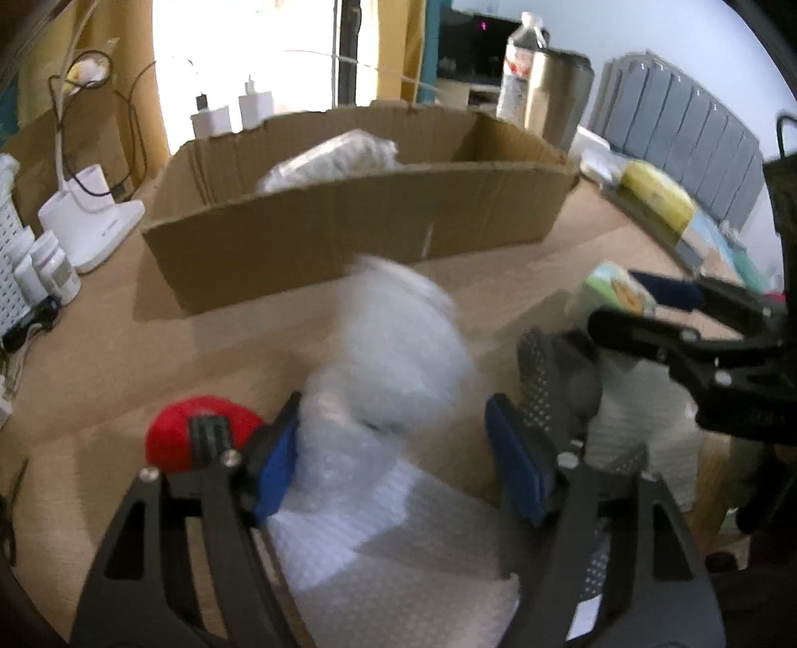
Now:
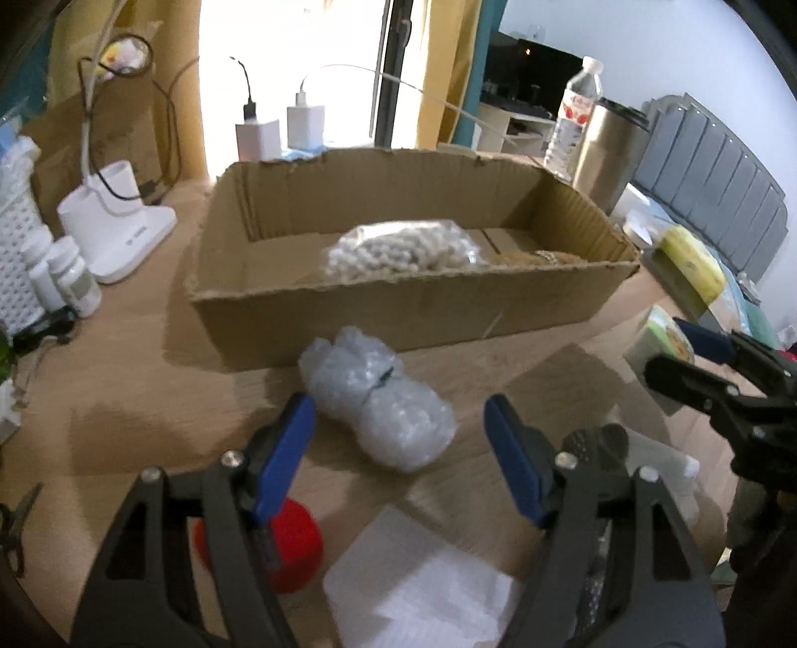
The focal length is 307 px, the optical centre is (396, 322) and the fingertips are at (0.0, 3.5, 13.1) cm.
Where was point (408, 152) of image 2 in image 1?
[341, 110]
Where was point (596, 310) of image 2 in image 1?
[546, 229]
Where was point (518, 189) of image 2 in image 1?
[456, 131]
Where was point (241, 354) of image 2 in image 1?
[193, 292]
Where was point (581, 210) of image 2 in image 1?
[519, 139]
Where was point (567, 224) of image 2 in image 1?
[508, 154]
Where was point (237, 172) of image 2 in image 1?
[190, 147]
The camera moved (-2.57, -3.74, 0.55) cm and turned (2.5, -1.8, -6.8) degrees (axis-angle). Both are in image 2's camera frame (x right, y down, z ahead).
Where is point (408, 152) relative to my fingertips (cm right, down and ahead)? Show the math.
In image 1: (341, 110)
Lens distortion: too large to triangulate
Depth ≈ 19.2 cm
Right of the camera ≈ 0.9 cm
Down from the camera ≈ -12.0 cm
From the fingertips = (right, down, depth) − fingertips = (0.9, -12.0, 19.2) − (0.0, 3.5, 13.1) = (0.9, -15.5, 6.1) cm
Between the fingers? no
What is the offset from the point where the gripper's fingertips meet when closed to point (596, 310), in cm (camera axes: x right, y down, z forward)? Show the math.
In image 1: (546, 229)
Lens distortion: too large to triangulate
Depth ≈ 19.6 cm
Right of the camera ≈ 15.1 cm
Down from the camera ≈ -0.9 cm
From the fingertips = (right, down, depth) − fingertips = (15.1, -0.9, 19.6) − (0.0, 3.5, 13.1) = (15.1, -4.4, 6.5) cm
Between the fingers? no
